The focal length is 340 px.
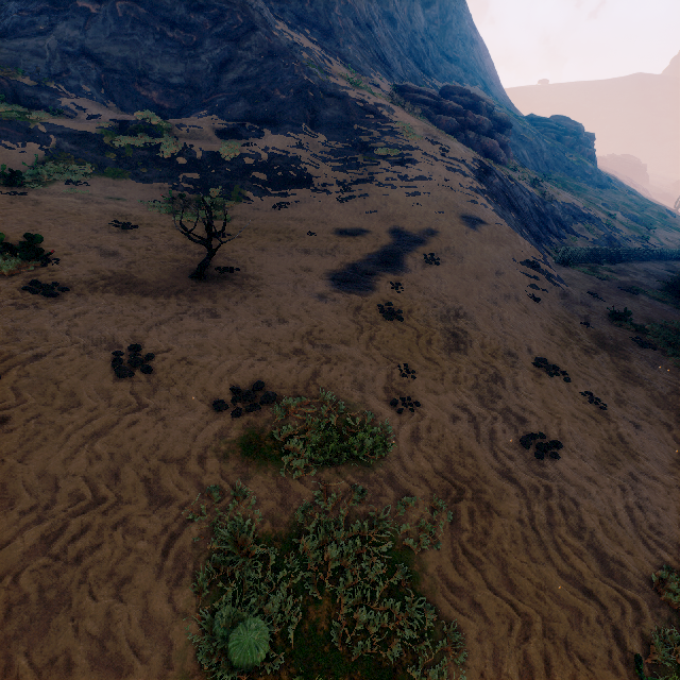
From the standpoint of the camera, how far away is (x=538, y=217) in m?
25.1

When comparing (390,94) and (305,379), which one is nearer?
(305,379)

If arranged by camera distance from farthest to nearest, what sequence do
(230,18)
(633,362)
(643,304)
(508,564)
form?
1. (230,18)
2. (643,304)
3. (633,362)
4. (508,564)

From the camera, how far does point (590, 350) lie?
31.4 ft

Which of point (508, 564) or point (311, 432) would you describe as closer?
point (508, 564)

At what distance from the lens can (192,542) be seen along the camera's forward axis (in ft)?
10.9

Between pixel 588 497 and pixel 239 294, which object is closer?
pixel 588 497

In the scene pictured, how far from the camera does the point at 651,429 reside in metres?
6.80

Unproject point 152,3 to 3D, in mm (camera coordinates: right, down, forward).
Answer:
(-11281, -20229, 20453)

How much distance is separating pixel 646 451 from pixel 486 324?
13.7 feet

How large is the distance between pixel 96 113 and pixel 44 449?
20.5 meters

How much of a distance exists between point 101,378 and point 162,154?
15014 millimetres

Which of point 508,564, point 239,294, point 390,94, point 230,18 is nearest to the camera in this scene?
point 508,564

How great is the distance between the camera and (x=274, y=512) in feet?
12.3

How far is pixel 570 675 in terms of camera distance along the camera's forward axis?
9.85 ft

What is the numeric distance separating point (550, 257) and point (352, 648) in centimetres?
2216

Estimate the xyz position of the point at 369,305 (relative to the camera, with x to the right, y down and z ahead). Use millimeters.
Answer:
(765, -904, 8898)

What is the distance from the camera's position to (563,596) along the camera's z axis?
3.58 m

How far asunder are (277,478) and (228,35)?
27.3m

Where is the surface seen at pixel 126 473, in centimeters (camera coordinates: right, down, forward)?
(-237, 148, 379)

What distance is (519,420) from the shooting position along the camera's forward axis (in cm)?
609

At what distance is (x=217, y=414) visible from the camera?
4.79m

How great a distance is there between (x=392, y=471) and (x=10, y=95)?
82.3 feet
